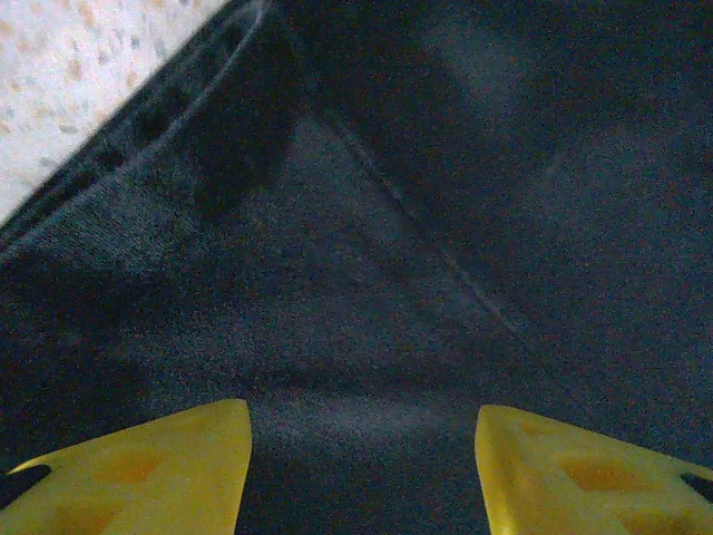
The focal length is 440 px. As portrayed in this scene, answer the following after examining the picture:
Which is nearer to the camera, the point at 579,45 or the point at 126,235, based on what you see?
the point at 126,235

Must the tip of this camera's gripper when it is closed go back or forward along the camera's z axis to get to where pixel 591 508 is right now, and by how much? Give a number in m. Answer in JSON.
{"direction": "back", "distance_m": 0.038}

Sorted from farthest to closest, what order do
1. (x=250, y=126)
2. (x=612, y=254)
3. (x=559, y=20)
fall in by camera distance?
(x=612, y=254) > (x=559, y=20) > (x=250, y=126)

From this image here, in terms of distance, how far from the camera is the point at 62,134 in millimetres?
92

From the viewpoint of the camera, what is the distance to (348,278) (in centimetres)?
13.1

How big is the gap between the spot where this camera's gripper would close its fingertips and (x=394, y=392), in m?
0.054

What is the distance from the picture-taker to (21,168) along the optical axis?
89 millimetres

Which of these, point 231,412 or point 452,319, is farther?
point 452,319

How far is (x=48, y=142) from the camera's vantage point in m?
0.091

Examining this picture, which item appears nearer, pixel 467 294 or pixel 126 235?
pixel 126 235

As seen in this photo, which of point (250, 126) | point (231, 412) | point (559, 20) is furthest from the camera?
point (559, 20)

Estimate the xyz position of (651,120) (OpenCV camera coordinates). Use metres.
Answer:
(0.138, -0.068, 0.201)

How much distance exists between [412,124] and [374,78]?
1.8 centimetres

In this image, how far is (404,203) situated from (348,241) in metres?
0.023

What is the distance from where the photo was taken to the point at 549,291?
0.179m

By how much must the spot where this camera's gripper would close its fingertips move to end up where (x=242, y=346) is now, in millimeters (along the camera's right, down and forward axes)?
(-32, -13, 24)

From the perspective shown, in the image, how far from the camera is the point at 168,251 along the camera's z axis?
0.345 ft

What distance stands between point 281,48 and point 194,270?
62mm

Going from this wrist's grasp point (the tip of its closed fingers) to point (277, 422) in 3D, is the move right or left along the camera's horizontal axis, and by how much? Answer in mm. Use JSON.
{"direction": "left", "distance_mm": 24}

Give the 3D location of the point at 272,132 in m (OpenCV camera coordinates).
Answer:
(-0.022, -0.036, 0.114)

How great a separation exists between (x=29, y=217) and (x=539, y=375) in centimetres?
18.2

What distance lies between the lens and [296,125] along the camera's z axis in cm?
11.7

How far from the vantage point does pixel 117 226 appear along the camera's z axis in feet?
0.325

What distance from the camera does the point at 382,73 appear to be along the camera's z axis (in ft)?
0.420

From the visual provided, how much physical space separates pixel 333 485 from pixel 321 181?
0.095 m

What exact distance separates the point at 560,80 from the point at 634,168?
2.55 inches

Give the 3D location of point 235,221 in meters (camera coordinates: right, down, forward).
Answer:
(-0.031, -0.012, 0.112)
